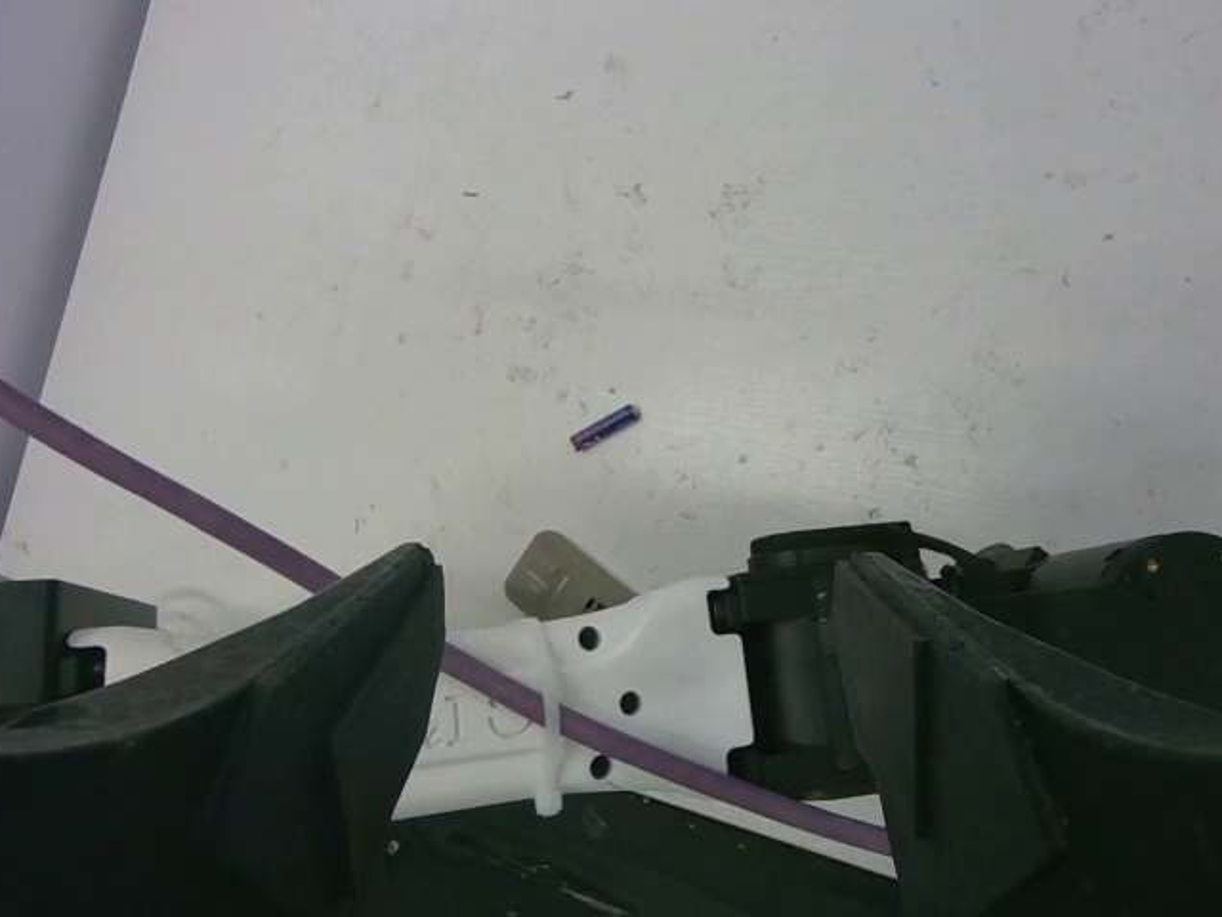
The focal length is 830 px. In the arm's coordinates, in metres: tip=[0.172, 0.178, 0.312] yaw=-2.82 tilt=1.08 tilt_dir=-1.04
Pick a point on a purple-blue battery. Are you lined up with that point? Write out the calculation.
Purple-blue battery: at (627, 415)
Going straight down, the gripper lands at: (779, 576)
Gap right in the image ≈ -0.131 m
Gap up in the image ≈ 0.101 m
Image right, in the arm's axes = (cos(yaw), sin(yaw)) = (cos(-2.82), sin(-2.82)) = (-0.949, -0.316)
Image up, in the arm's axes = (-sin(yaw), cos(yaw)) = (0.316, -0.949)
Move = gap right * image right + gap up * image up = -0.131 * (-0.949, -0.316) + 0.101 * (0.316, -0.949) = (0.156, -0.054) m
Target = tip + move = (0.172, 0.178) + (0.156, -0.054) = (0.328, 0.124) m
Distance to move = sqrt(0.156^2 + (-0.054)^2) = 0.165 m
Lined up (within 0.02 m)? 0.165 >= 0.02, so no
